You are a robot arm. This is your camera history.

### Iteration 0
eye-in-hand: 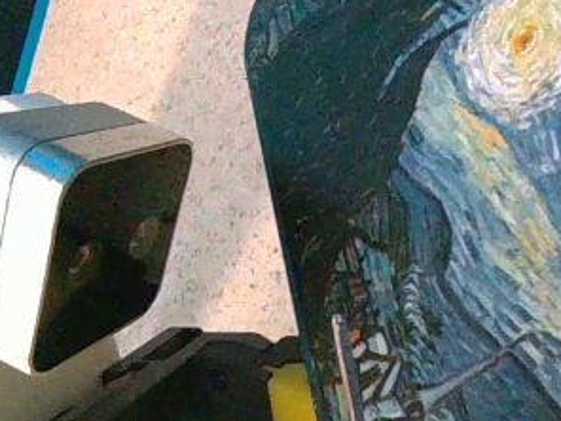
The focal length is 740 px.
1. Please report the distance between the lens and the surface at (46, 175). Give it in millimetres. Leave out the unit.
129

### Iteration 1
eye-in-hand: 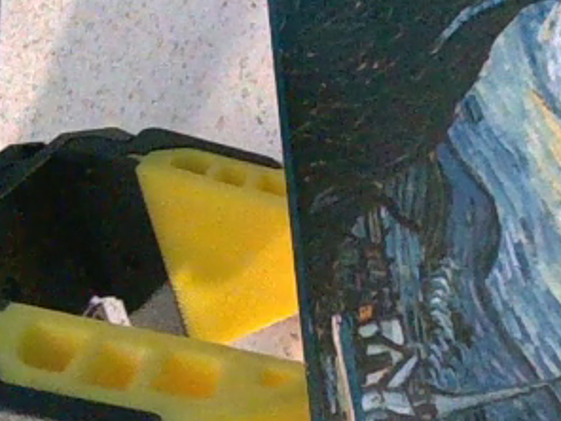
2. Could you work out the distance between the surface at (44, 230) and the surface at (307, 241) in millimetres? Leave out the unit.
90
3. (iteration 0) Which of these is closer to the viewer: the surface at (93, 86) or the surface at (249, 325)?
surface at (249, 325)

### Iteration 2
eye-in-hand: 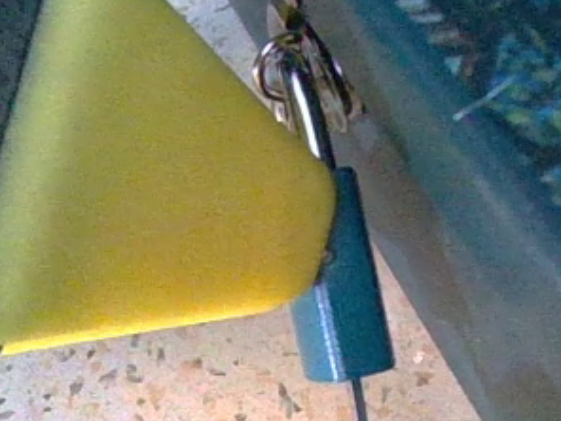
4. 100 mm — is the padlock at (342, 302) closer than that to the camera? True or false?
true

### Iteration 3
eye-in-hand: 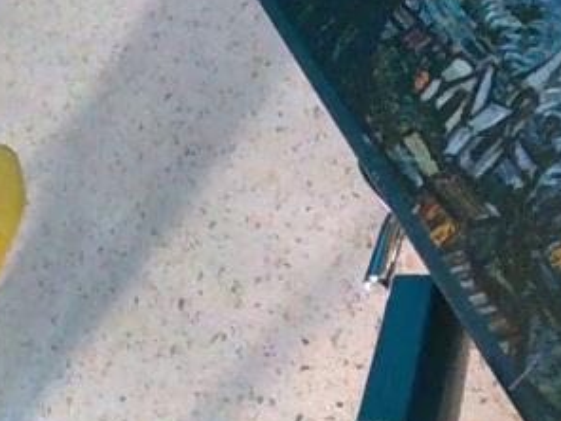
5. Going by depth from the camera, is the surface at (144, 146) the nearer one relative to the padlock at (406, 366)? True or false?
false
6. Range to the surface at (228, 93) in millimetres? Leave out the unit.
283
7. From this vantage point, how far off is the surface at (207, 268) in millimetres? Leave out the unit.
254
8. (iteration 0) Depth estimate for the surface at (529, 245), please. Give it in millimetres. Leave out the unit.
93
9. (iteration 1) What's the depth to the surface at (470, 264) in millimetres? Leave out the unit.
95
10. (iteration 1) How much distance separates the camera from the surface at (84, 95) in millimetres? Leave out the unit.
347
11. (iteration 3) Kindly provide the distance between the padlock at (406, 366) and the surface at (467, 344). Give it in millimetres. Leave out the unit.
13
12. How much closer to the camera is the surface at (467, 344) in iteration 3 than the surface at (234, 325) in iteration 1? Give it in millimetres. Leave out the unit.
94
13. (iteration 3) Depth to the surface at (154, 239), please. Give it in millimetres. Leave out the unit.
285
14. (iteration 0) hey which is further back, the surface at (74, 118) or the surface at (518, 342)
surface at (74, 118)
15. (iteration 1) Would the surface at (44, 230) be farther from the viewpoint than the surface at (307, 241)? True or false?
true
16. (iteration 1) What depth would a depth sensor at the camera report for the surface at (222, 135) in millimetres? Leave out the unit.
267
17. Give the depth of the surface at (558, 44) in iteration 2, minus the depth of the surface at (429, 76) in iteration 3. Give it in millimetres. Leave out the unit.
-40
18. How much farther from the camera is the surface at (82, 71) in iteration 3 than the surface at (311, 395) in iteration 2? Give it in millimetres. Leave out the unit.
254
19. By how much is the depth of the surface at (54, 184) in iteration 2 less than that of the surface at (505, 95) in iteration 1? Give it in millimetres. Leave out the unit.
37
